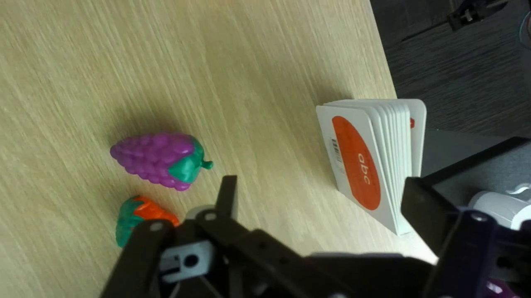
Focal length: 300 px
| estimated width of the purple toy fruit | 0.04 metres |
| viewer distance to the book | 0.20 metres |
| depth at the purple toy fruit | 0.23 metres |
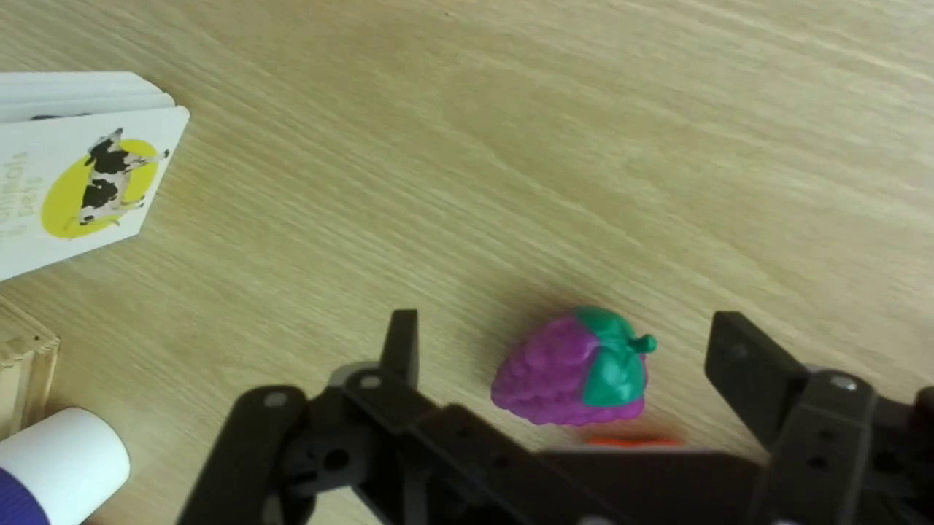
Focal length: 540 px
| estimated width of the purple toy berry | 0.05 metres |
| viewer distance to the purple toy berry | 0.20 metres |
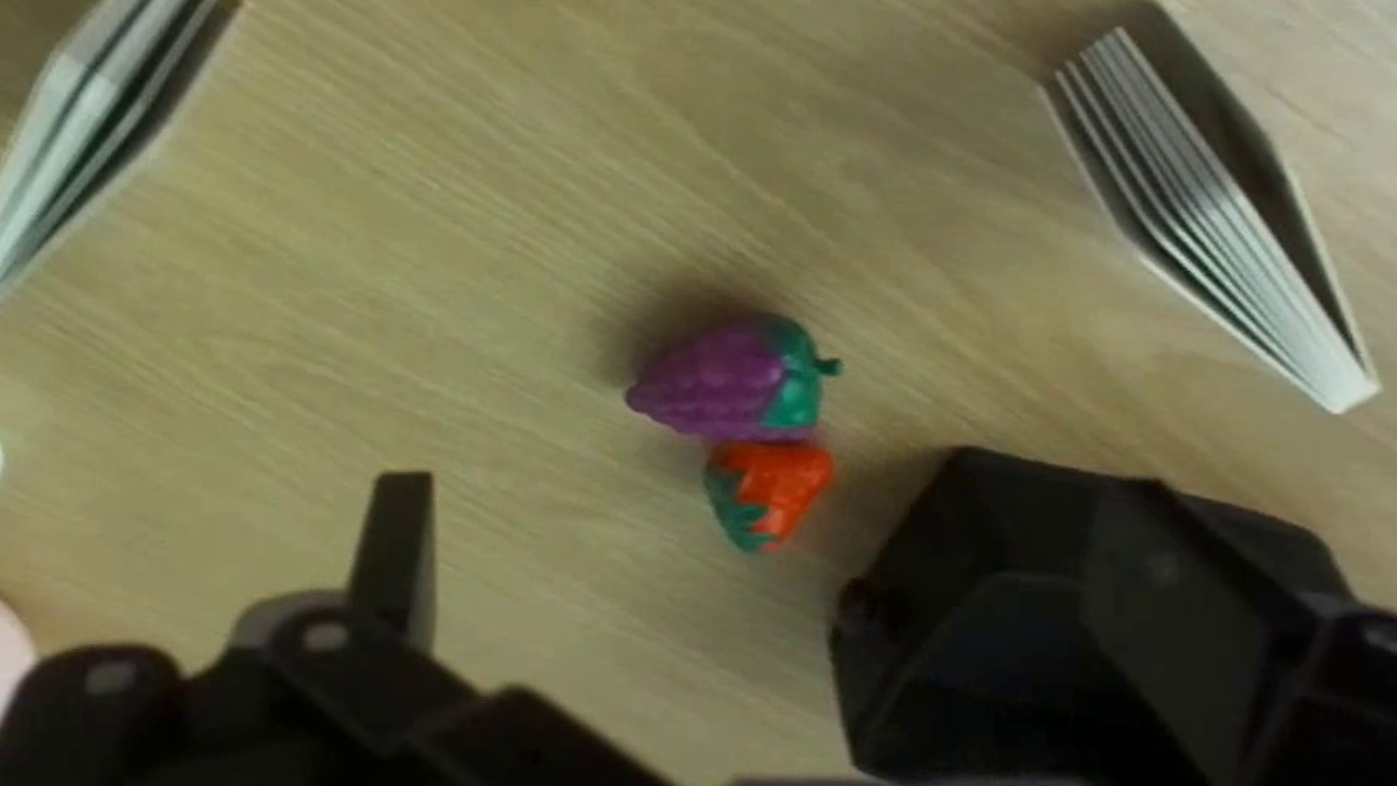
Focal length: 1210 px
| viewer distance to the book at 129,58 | 0.33 metres |
